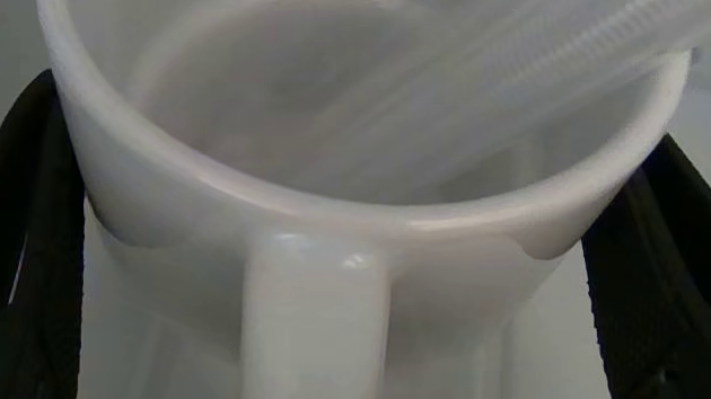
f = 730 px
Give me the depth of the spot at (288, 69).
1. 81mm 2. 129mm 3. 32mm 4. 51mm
2.

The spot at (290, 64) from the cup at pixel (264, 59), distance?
5mm

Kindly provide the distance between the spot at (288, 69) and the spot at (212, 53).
14mm

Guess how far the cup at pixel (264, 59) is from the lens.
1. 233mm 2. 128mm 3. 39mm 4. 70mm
2.

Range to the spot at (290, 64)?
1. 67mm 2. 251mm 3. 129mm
3.

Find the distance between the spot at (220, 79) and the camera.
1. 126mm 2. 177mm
1.

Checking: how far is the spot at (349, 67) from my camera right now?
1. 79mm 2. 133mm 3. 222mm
2.

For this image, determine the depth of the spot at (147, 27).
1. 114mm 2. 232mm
1.

